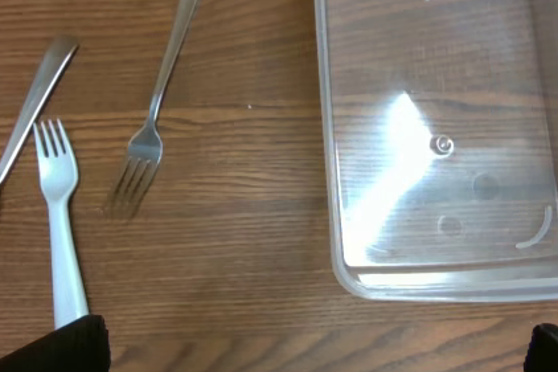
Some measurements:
Taking image rows numbered from the bottom, is the row of the white plastic handle at column 70, row 297 minus the row of the thin metal utensil at column 140, row 163 negative or positive?
(a) negative (b) positive
=> a
Would the white plastic handle at column 70, row 297 sit on the right once the photo is rotated through 180 degrees?
(a) yes (b) no
=> a
Which direction, left or right, would the white plastic handle at column 70, row 297 travel in this view if relocated farther from the gripper on the same side?
(a) left (b) right
=> a
Would moving the gripper left in the camera's view bring it closer to the silver handle at column 64, row 45?
(a) yes (b) no
=> a
During a left-to-right gripper sweep in the camera's view, is the silver handle at column 64, row 45 reached before or after the gripper's present spot?
(a) after (b) before
=> b
